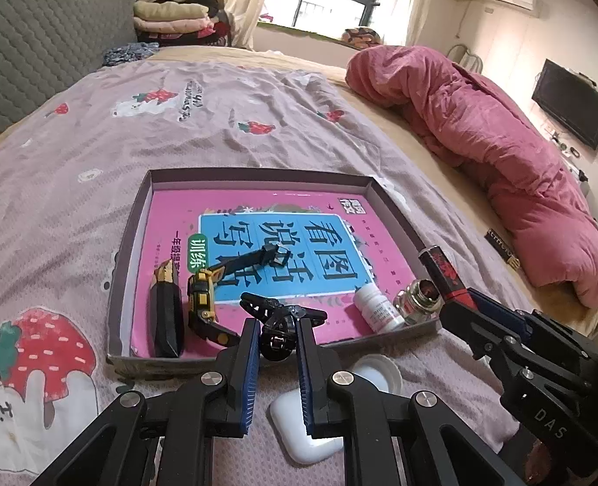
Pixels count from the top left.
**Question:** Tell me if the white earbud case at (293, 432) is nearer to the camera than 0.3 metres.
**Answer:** yes

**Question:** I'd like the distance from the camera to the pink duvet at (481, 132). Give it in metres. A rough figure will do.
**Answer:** 0.52

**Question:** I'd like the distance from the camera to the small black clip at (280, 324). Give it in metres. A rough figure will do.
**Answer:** 0.12

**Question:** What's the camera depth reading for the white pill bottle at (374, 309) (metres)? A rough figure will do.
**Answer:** 0.21

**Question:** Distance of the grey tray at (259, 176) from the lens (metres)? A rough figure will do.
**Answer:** 0.33

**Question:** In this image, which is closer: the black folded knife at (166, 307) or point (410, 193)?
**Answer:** black folded knife at (166, 307)

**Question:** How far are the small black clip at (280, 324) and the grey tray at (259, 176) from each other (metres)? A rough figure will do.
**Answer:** 0.25

